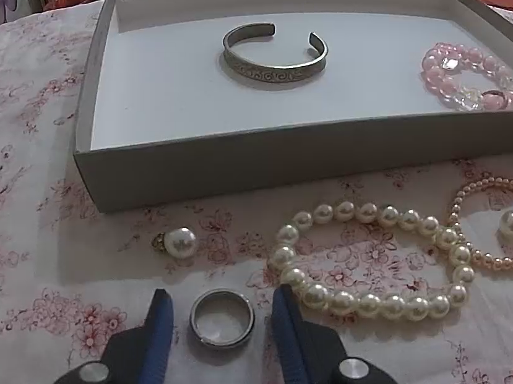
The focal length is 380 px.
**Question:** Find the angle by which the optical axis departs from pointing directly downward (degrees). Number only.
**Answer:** 41

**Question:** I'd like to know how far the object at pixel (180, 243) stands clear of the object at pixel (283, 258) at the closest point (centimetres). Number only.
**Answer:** 3

